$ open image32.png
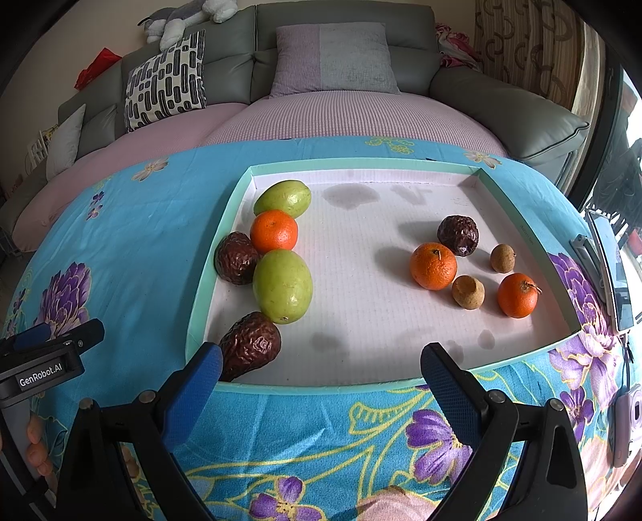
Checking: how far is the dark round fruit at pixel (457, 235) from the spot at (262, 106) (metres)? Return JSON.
{"estimate_m": 0.621}

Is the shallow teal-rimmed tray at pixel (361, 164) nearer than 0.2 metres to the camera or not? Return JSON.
{"estimate": false}

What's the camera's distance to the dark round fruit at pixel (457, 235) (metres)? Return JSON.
{"estimate_m": 0.171}

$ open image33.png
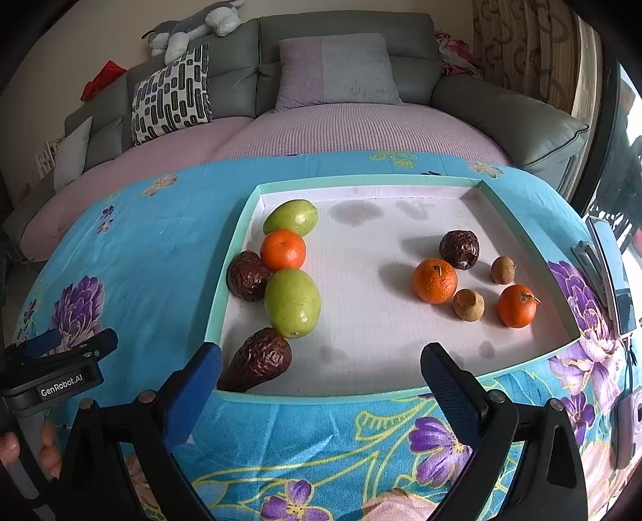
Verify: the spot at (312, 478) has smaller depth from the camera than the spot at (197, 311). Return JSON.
{"estimate": true}

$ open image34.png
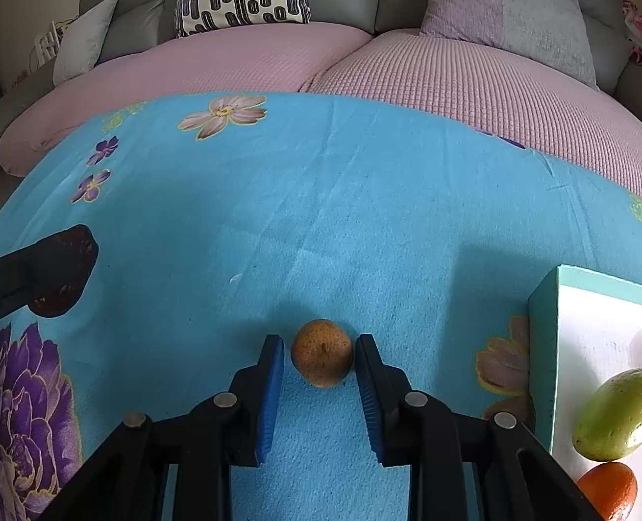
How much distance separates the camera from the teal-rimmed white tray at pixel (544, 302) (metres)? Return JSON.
{"estimate_m": 0.104}

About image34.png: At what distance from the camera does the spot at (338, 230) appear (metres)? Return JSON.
{"estimate_m": 0.158}

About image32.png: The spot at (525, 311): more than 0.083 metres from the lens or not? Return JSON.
{"estimate": true}

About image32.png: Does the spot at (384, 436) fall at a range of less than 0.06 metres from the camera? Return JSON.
{"estimate": false}

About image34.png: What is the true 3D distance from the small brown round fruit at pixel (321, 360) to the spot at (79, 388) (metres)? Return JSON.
{"estimate_m": 0.129}

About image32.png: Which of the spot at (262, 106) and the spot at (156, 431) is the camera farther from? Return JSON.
{"estimate": "spot at (262, 106)"}

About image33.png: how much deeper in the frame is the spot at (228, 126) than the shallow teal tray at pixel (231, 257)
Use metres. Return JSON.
{"estimate_m": 0.504}

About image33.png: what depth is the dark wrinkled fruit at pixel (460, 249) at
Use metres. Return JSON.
{"estimate_m": 0.178}

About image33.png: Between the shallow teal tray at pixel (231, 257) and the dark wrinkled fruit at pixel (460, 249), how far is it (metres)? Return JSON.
{"estimate_m": 0.192}

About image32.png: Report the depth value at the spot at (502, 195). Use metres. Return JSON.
{"estimate_m": 0.213}

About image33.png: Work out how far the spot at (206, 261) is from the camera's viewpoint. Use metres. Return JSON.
{"estimate_m": 0.237}

